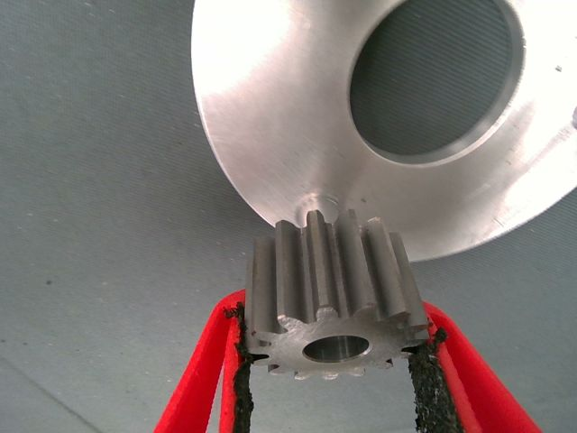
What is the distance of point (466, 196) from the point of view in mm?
122

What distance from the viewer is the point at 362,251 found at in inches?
2.88

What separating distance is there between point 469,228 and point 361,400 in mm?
134

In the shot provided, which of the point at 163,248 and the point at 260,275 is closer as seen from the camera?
the point at 260,275

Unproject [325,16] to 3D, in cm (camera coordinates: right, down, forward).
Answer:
(0.8, -5.2, 8.9)

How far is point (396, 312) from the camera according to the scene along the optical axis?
0.068 meters

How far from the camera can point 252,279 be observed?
7.8 centimetres

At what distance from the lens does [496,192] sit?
122mm

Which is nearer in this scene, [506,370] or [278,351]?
[278,351]

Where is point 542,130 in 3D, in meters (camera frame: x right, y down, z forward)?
(0.078, -0.028, 0.109)

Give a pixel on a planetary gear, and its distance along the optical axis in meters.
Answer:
(333, 298), 0.068 meters

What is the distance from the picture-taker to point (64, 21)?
89 mm

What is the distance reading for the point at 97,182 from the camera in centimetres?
11.7

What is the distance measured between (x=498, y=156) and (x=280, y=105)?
7.3cm

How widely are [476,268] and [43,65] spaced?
0.555 ft

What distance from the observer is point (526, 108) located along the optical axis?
0.346 ft

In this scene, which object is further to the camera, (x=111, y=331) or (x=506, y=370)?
(x=506, y=370)

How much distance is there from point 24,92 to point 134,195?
0.136 ft
